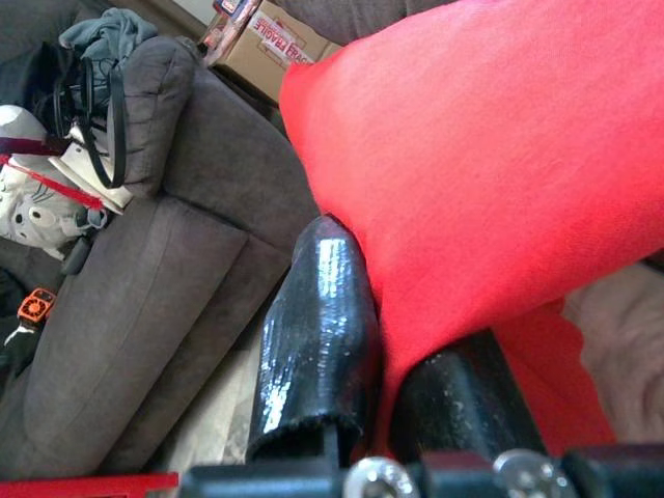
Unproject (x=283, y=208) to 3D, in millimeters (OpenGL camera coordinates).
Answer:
(-99, 77, -900)

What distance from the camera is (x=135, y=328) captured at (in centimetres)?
88.9

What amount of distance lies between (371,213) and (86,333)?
1.01 metres

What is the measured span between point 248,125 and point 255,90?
0.19 metres

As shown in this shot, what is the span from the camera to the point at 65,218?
3.372 feet

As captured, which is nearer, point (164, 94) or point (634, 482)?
point (634, 482)

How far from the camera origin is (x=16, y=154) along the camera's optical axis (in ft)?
2.73

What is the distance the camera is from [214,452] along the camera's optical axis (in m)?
1.06

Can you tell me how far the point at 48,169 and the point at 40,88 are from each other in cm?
20.3

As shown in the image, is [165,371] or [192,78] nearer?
[192,78]

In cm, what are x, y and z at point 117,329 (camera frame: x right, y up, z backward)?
(-45.3, -18.4, -88.5)

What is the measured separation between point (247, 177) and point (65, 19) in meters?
0.73

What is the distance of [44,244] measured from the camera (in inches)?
43.20

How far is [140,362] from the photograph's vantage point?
0.93 metres

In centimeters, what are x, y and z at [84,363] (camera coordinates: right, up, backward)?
(-54.0, -26.6, -91.1)

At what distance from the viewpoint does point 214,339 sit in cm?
100.0

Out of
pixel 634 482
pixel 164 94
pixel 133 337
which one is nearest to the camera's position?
pixel 634 482

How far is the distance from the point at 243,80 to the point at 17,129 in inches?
19.02

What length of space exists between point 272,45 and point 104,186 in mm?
469

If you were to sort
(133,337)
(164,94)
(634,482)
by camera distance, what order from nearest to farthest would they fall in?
(634,482) → (164,94) → (133,337)

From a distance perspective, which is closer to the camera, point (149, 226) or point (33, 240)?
point (149, 226)

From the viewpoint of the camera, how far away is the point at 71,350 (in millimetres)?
920

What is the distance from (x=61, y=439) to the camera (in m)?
0.97
